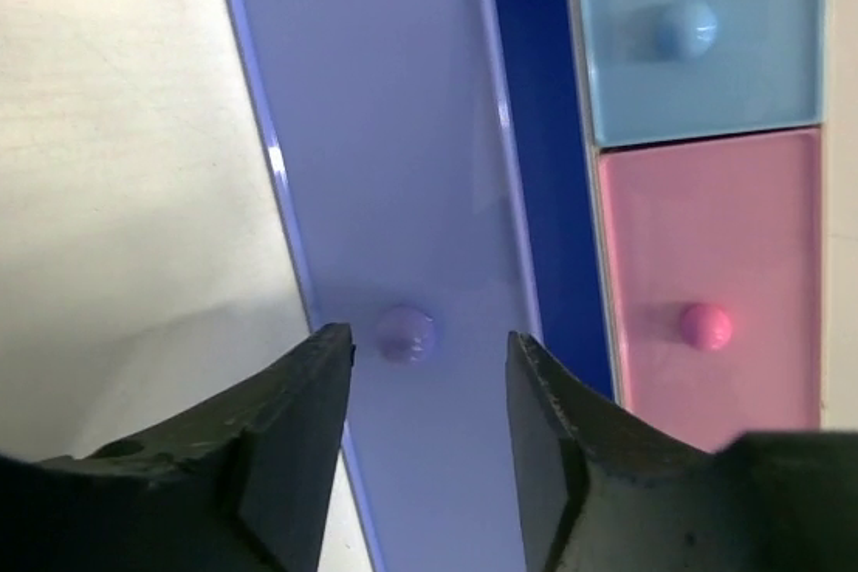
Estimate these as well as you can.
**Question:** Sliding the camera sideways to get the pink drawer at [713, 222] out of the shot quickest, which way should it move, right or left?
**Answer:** Left.

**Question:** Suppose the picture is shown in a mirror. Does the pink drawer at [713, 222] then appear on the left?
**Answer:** Yes.

